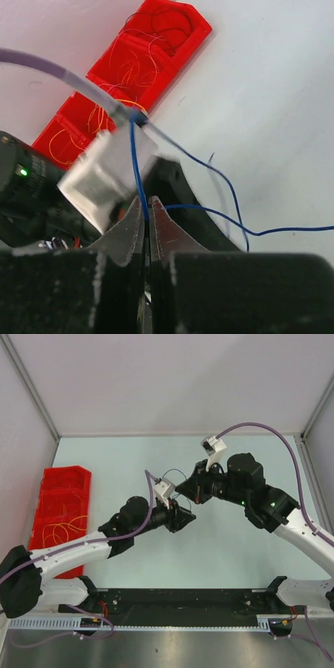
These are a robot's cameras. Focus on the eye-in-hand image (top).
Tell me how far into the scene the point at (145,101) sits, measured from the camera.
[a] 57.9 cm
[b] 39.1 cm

a

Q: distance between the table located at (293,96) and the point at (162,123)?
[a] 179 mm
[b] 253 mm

b

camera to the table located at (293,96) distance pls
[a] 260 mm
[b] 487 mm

b

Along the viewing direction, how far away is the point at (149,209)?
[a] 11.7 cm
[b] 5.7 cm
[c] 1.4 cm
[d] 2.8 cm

a

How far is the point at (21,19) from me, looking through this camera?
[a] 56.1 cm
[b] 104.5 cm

a

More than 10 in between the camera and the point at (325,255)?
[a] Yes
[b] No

a

